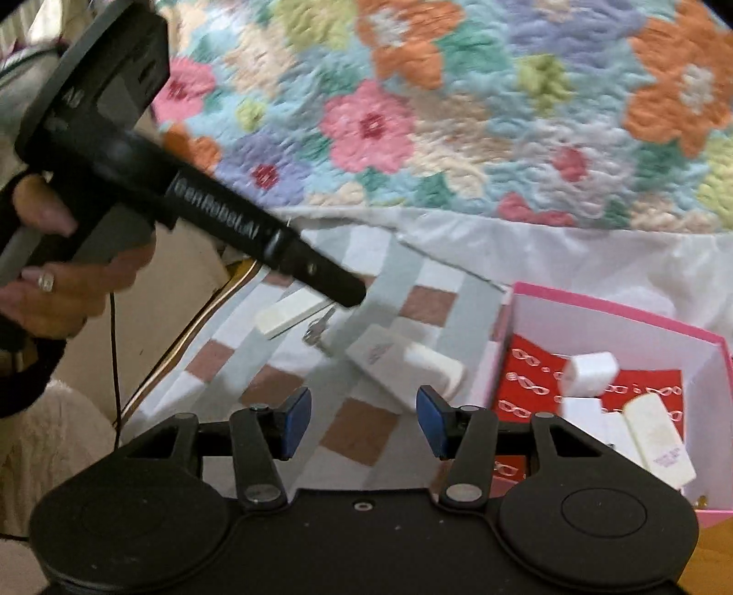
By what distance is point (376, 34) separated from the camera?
322 mm

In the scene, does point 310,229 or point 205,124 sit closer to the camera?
point 205,124

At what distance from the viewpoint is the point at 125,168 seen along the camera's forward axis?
8.3 cm

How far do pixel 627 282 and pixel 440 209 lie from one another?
29.0cm

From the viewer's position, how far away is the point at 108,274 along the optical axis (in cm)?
13.1

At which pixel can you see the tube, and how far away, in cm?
[403, 362], 38.2 cm

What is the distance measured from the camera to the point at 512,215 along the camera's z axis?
0.399 meters

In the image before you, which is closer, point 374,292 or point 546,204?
point 546,204

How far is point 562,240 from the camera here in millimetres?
372

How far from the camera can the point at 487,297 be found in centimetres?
46.8

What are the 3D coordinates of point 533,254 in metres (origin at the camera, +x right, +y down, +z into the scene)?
(0.224, -0.080, 0.403)

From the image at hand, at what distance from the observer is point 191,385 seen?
0.458m

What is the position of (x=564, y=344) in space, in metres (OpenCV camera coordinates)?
(0.237, 0.034, 0.350)

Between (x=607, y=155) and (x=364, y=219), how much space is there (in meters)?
0.380

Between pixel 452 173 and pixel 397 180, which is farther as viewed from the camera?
pixel 397 180

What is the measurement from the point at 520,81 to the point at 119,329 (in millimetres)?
617

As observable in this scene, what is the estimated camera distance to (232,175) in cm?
51.9

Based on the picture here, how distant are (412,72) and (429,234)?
0.236 m
